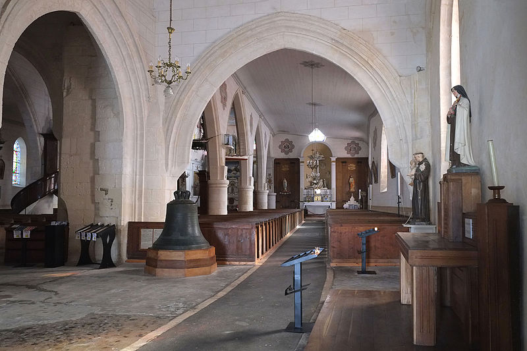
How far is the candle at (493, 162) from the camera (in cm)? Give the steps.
Endpoints: (490, 139), (496, 186)
Physical span ≈ 30.8 cm
Span in pixels = √((496 − 490)² + (186 − 139)²) = 47 px
Focal length ≈ 450 px
Distance = focal length × physical span ÷ span in pixels = 450 × 30.8 ÷ 47 = 294.9 cm
